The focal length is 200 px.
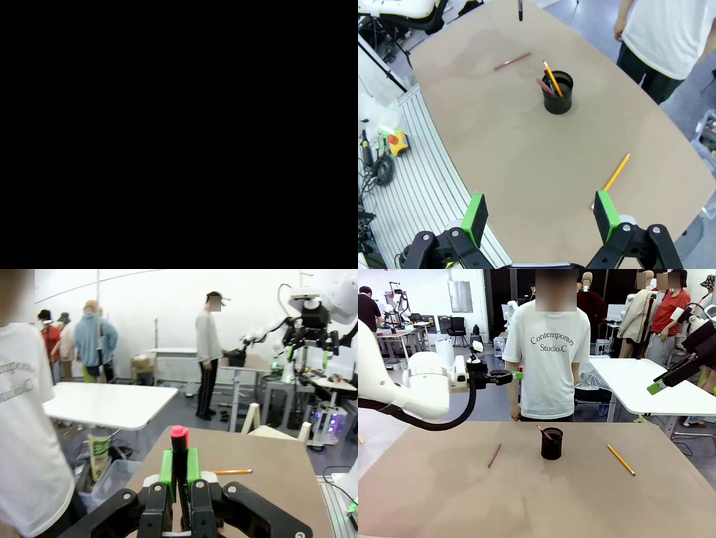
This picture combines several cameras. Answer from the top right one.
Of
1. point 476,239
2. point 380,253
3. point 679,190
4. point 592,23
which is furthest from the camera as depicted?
point 592,23

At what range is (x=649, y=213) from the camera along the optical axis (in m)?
0.459

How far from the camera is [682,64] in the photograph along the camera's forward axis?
604mm

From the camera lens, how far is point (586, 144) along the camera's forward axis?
54.2cm

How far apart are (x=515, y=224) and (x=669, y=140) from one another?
497mm

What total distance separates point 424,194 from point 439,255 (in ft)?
2.345

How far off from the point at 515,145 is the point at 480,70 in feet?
1.021

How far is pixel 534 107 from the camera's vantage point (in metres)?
0.596

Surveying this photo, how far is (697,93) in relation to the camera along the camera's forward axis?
1.532m

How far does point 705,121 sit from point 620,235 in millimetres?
1764

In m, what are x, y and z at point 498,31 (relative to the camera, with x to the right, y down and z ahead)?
(-0.155, -0.437, 0.731)

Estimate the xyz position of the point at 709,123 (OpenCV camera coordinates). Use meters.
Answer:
(1.379, -0.130, 1.205)

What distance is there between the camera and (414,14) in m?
0.414

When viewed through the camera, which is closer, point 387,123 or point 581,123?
point 581,123

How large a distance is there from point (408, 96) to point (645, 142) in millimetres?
1031

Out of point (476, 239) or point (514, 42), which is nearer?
point (476, 239)

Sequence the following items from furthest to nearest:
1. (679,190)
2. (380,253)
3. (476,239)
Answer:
(380,253) → (679,190) → (476,239)

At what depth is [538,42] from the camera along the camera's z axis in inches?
26.93

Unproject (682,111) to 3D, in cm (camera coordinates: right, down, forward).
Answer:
(131.1, -25.7, 149.4)

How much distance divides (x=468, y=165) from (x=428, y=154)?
0.976 ft

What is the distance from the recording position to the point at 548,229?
482 mm

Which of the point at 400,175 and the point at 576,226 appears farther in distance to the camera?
the point at 400,175

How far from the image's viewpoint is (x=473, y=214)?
12.4 centimetres
